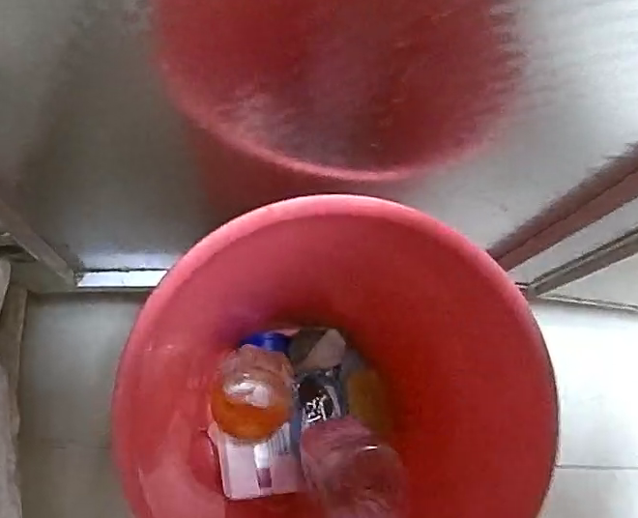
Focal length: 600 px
Query: Depth check: is pixel (307, 75) in front of pixel (75, 238) from the camera's point of view? (Y/N)
Result: Y
Query: Let me know the depth of pixel (564, 156). Roughly is fine.
Result: about 247 millimeters
Query: what is distance of pixel (244, 459) to the camera
Roughly is fine.
Result: about 393 millimeters
Query: Camera-to-pixel (81, 75) range? Roughly is fine.
Result: about 187 millimeters
Query: Is it the case that pixel (564, 171) is closer to the camera than pixel (366, 43)? (Y/N)
Result: N
Query: How far from pixel (75, 238) is pixel (307, 75)? Roughly is fine.
Result: about 211 millimeters
